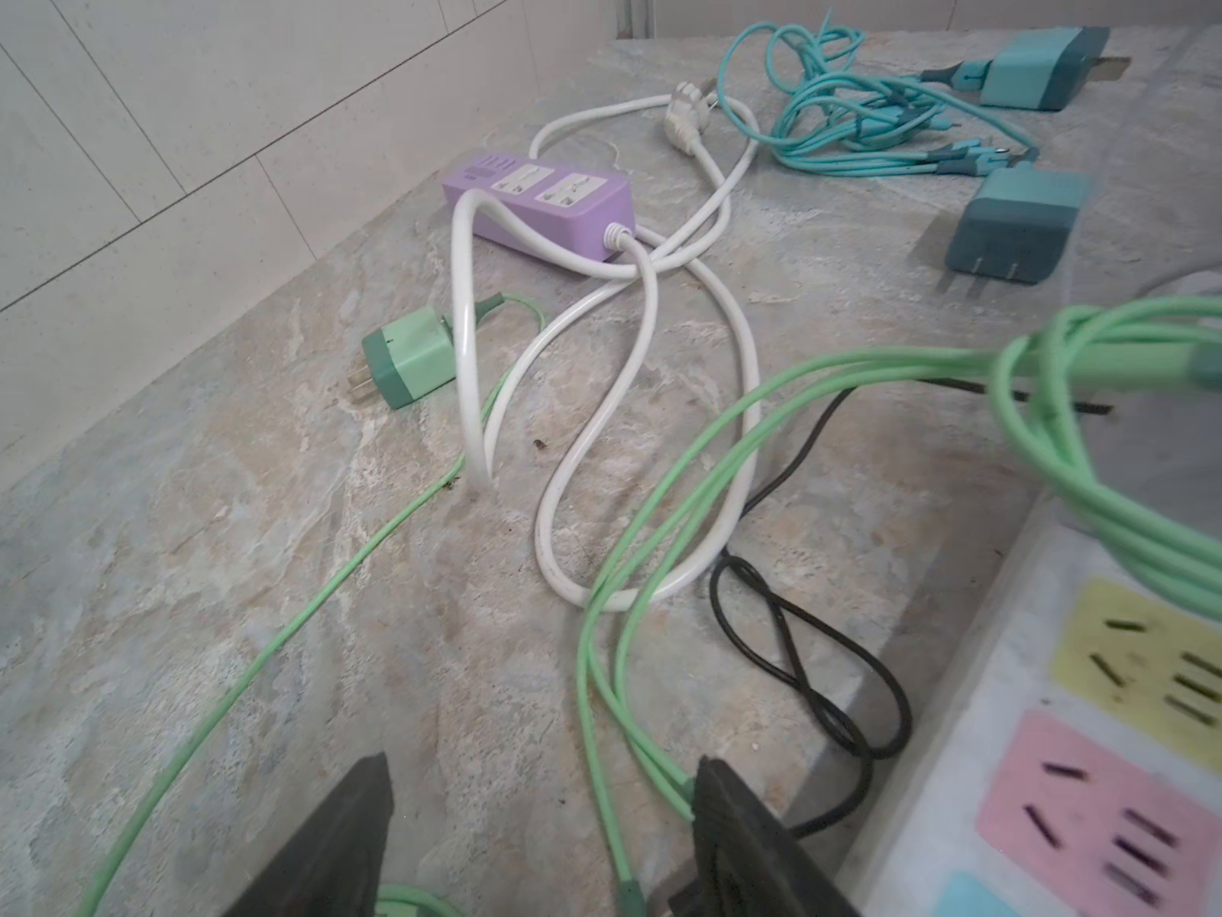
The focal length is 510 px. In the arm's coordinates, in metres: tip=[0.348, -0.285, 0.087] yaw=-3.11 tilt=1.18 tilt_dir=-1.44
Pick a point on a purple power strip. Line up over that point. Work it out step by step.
Purple power strip: at (569, 202)
Where the gripper would land: (596, 850)
Error right in the image ~ 0.016 m (measured in the arm's xy plane; from this camera angle, the point appears left of the landing spot)
Error up in the image ~ 0.291 m
Image right, in the arm's axes = (cos(yaw), sin(yaw)) = (cos(-3.11), sin(-3.11)) = (-1.000, -0.032)
Image up, in the arm's axes = (-sin(yaw), cos(yaw)) = (0.032, -1.000)
Move = error right * image right + error up * image up = 0.016 * (-1.000, -0.032) + 0.291 * (0.032, -1.000) = (-0.007, -0.292) m
Target = tip + move = (0.348, -0.285) + (-0.007, -0.292) = (0.341, -0.577) m
Distance to move = sqrt((-0.007)**2 + (-0.292)**2) = 0.292 m
Lined up before the move (within 0.02 m)? 0.292 >= 0.02, so no
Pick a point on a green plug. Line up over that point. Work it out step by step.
Green plug: at (405, 367)
Where the gripper would land: (596, 850)
Error right in the image ~ -0.082 m
Error up in the image ~ 0.203 m
Image right, in the arm's axes = (cos(yaw), sin(yaw)) = (cos(-3.11), sin(-3.11)) = (-1.000, -0.032)
Image up, in the arm's axes = (-sin(yaw), cos(yaw)) = (0.032, -1.000)
Move = error right * image right + error up * image up = -0.082 * (-1.000, -0.032) + 0.203 * (0.032, -1.000) = (0.088, -0.200) m
Target = tip + move = (0.348, -0.285) + (0.088, -0.200) = (0.436, -0.485) m
Distance to move = sqrt(0.088**2 + (-0.200)**2) = 0.219 m
Lined up before the move (within 0.02 m)? 0.219 >= 0.02, so no
